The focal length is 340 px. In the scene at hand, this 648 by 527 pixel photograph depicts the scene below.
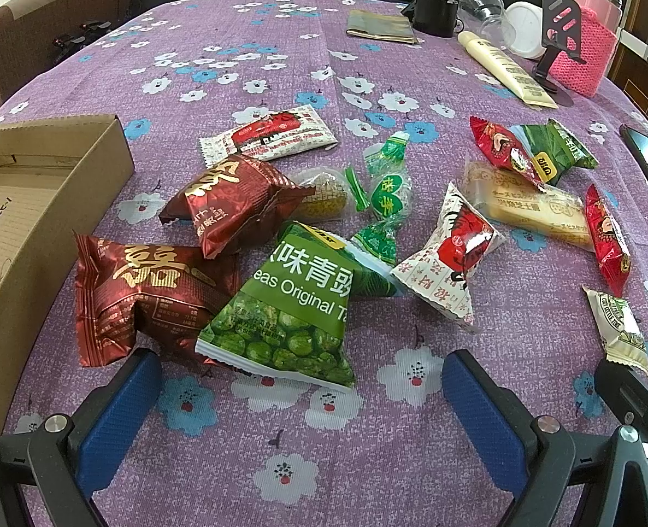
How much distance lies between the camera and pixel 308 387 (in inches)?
4.22

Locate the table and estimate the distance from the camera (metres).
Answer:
(252,40), 0.291 metres

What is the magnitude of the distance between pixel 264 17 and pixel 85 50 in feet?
0.86

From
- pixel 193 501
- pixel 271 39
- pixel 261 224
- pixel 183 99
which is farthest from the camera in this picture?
pixel 271 39

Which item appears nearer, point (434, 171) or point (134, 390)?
point (134, 390)

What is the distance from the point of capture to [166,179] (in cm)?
16.1

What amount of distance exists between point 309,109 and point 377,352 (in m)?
0.14

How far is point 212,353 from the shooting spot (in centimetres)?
9.8

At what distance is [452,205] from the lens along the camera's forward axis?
132 mm

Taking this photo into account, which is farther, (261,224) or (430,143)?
(430,143)

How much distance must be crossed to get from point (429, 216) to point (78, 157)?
0.20 meters

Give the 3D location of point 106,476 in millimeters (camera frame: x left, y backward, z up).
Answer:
(54, -59, -55)

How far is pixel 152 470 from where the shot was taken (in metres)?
0.08

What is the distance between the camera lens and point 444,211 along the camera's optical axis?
0.13m

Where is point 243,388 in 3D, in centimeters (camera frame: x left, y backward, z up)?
(2.7, -10.5, -4.2)

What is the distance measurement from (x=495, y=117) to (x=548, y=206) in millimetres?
102

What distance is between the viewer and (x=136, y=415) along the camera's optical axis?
8.3 cm

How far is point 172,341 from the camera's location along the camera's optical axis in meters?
0.10

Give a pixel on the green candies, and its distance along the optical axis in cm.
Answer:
[387,200], 13.8 cm
